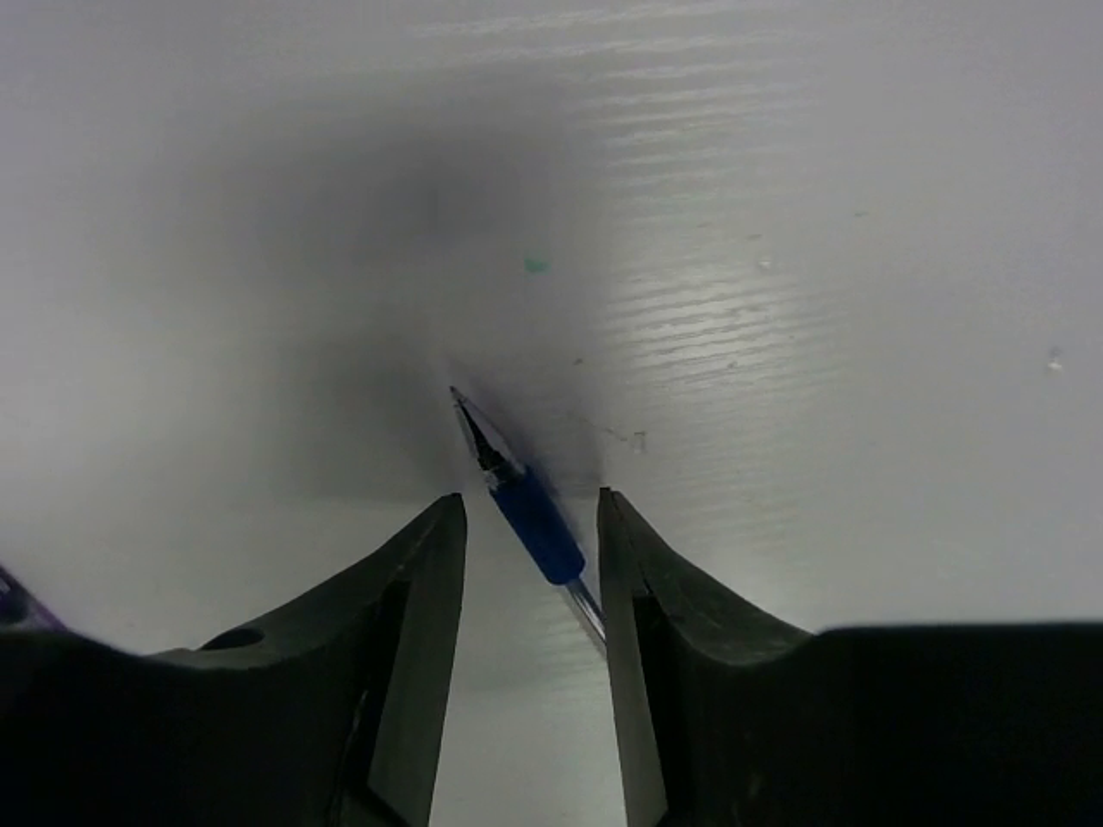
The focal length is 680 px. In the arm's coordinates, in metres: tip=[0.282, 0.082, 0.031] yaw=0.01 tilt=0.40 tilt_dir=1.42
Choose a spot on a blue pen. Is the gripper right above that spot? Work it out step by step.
Blue pen: at (519, 491)
Spot straight below the gripper: (530, 504)
Error right in the image: about -0.003 m
Error up in the image: about 0.003 m
Image right, in the arm's axes = (cos(yaw), sin(yaw)) = (cos(0.01), sin(0.01)) = (1.000, 0.010)
Image up, in the arm's axes = (-sin(yaw), cos(yaw)) = (-0.010, 1.000)
Move = error right * image right + error up * image up = -0.003 * (1.000, 0.010) + 0.003 * (-0.010, 1.000) = (-0.003, 0.003) m
New position = tip + move = (0.282, 0.082) + (-0.003, 0.003) = (0.279, 0.085) m
Distance to move = sqrt((-0.003)^2 + 0.003^2) = 0.004 m
Lined up (within 0.02 m)? 0.004 < 0.02, so yes
